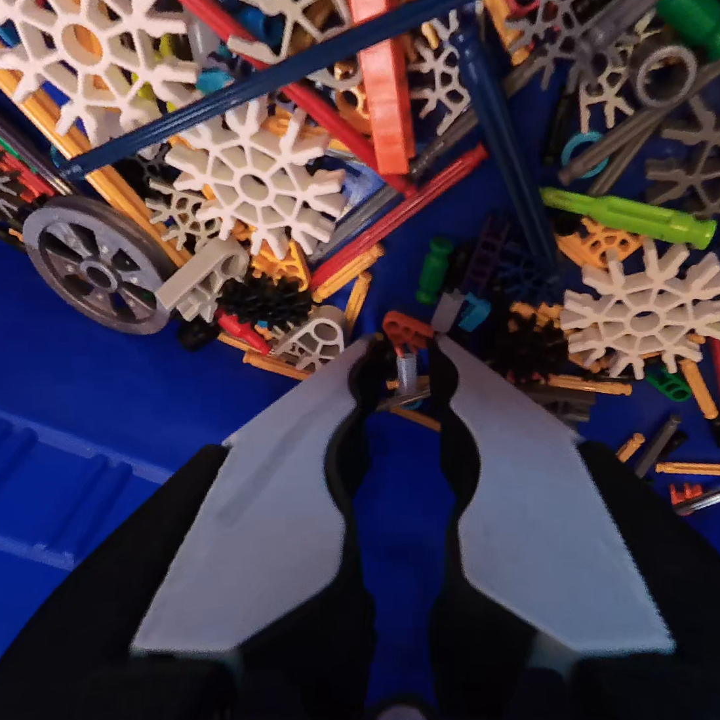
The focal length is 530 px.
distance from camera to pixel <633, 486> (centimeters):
8.0
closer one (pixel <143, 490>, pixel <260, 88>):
pixel <260, 88>
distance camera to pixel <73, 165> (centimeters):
11.2
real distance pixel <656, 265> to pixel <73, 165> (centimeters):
12.0
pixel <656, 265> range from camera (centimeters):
11.0
